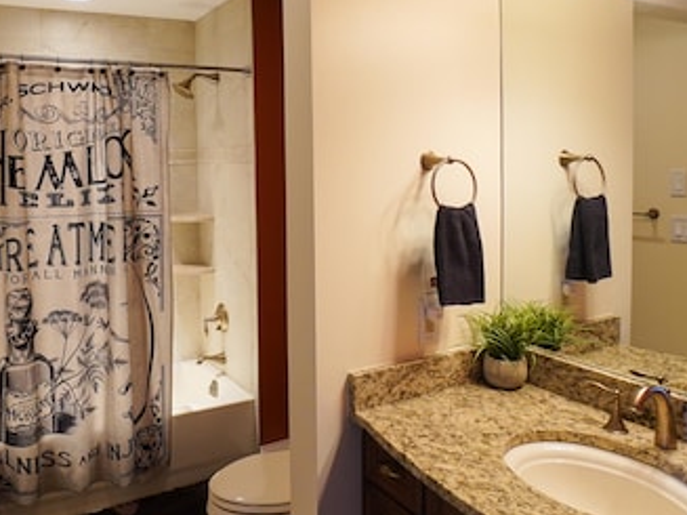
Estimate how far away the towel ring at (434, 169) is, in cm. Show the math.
Endpoints: (422, 171), (475, 171)
Real size ≈ 15.6 cm
Apparent size = 475 - 422 = 53 px
Focal length ≈ 550 px
Depth = focal length * real size / apparent size = 550 * 15.6 / 53 = 161.9 cm
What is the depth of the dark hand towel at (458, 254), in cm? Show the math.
Endpoints: (455, 206), (462, 306)
Real size ≈ 28.2 cm
Apparent size = sqrt((462 - 455)^2 + (306 - 206)^2) = 100 px
Depth = focal length * real size / apparent size = 550 * 28.2 / 100 = 155.1 cm
